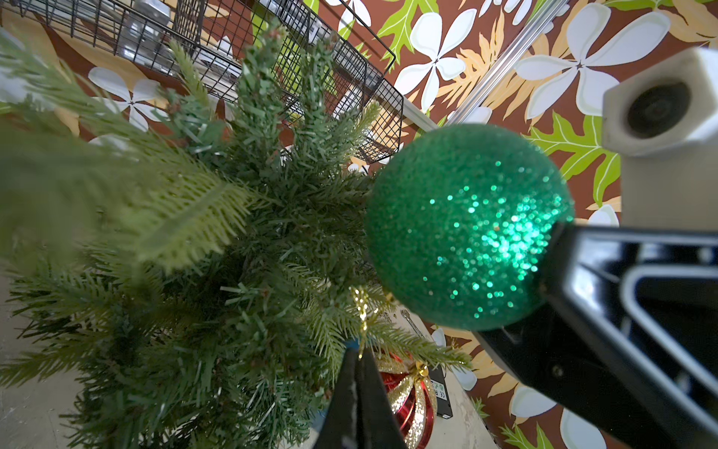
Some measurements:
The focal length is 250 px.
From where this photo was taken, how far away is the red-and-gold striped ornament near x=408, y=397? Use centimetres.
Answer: about 17.6 centimeters
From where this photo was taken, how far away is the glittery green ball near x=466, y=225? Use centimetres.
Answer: about 5.6 centimeters
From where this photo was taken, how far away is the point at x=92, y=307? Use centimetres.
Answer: about 13.9 centimeters
